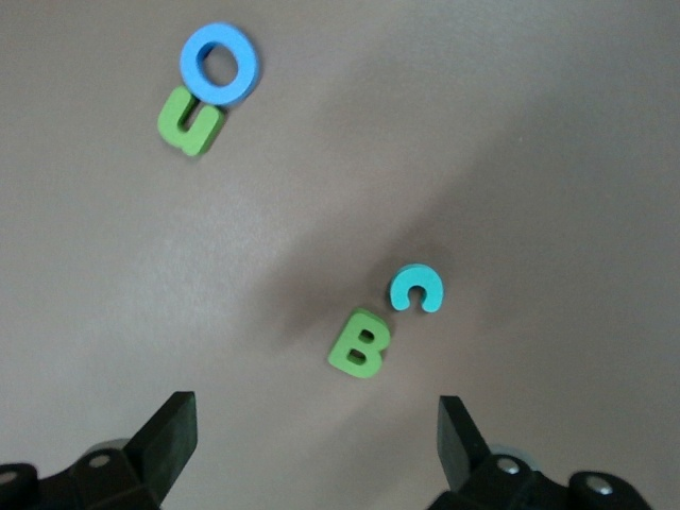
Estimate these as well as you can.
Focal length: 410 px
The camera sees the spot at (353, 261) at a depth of 199 mm.
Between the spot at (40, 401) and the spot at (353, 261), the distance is 181 mm.
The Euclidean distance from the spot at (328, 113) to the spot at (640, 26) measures 139 mm.
